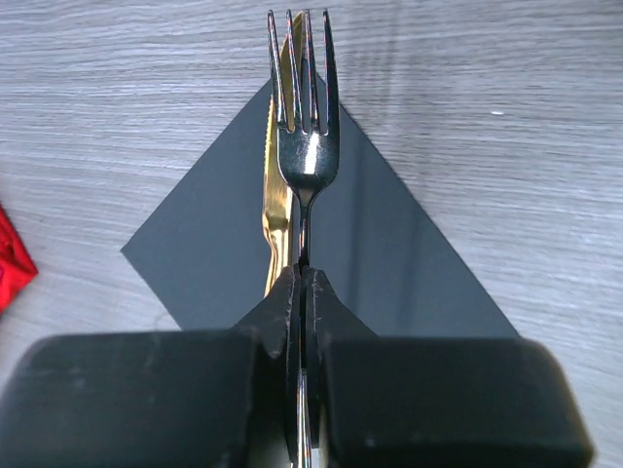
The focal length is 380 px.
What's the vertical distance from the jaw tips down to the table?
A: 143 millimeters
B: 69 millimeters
B
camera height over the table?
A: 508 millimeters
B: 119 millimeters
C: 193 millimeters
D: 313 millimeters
C
